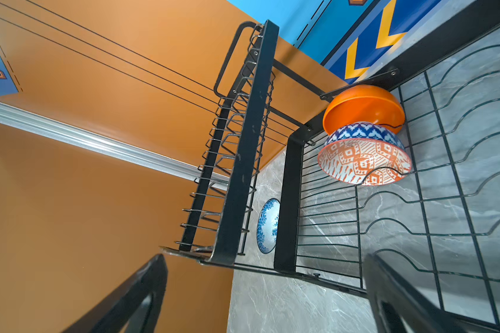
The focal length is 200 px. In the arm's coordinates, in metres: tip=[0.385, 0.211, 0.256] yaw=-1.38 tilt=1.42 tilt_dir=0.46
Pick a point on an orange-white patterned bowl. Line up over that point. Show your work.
Orange-white patterned bowl: at (362, 150)
Spot straight below the gripper: (494, 309)
Gap right in the image ~ -0.027 m
Gap up in the image ~ 0.195 m
Image right, in the arm's axes = (cos(yaw), sin(yaw)) = (cos(-1.38), sin(-1.38)) = (0.190, -0.982)
Image up, in the arm's axes = (-sin(yaw), cos(yaw)) = (0.982, 0.190)
Move = gap right * image right + gap up * image up = -0.027 * (0.190, -0.982) + 0.195 * (0.982, 0.190) = (0.186, 0.064) m
Goal = tip + move = (0.385, 0.211) + (0.186, 0.064) = (0.571, 0.275) m
Length of the move = sqrt(0.186**2 + 0.064**2) = 0.197 m
Lined up already (within 0.02 m)? 0.197 >= 0.02, so no
